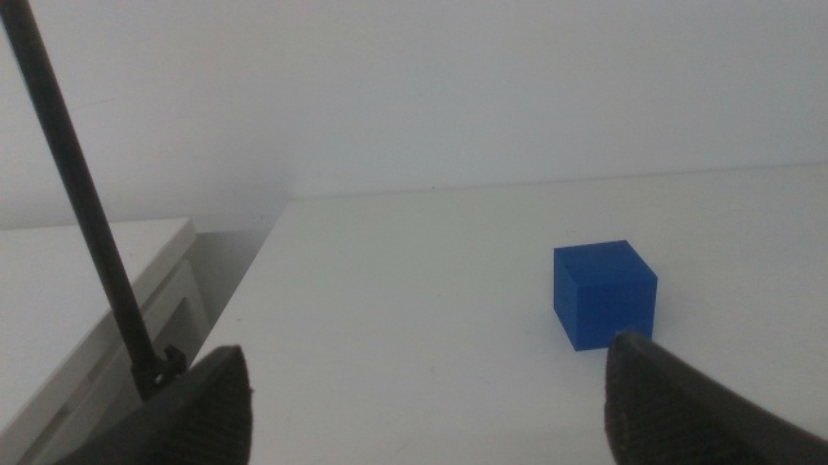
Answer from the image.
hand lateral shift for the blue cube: Right 0.12 m.
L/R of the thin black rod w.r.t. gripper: Left.
